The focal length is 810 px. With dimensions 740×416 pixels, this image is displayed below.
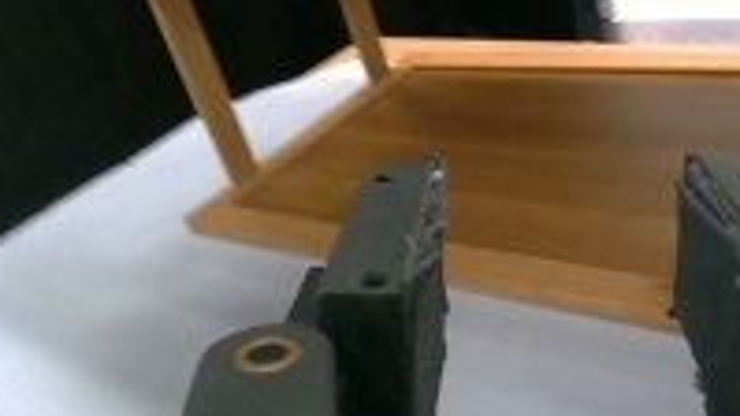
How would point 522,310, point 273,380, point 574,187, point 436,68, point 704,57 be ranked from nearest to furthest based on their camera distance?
point 273,380 → point 522,310 → point 574,187 → point 704,57 → point 436,68

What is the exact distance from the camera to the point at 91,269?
50.4 cm

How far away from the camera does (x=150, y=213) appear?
0.544 metres

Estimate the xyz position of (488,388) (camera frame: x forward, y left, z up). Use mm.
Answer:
(313, -47, -70)

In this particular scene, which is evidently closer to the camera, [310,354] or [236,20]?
[310,354]

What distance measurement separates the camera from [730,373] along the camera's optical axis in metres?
0.081

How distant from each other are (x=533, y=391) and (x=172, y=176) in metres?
0.353

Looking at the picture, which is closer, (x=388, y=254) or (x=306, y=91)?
(x=388, y=254)

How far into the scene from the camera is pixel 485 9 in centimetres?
191.5

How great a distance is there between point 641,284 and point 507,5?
1.656 m

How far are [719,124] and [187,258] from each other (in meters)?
0.302

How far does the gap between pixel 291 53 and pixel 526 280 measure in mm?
1434

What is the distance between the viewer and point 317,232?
1.437 feet

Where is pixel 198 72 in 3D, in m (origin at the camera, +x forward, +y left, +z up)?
(0.487, 0.097, 0.080)

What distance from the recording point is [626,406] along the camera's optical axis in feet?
0.923

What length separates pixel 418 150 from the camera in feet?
1.610

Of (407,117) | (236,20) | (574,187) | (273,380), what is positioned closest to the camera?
(273,380)

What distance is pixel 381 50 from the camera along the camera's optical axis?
23.58 inches

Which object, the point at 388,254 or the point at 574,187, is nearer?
the point at 388,254

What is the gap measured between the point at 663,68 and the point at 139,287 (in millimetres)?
330

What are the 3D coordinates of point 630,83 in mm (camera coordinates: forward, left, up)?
(474, -159, 76)

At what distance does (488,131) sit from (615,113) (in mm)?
76

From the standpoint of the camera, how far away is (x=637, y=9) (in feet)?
6.711
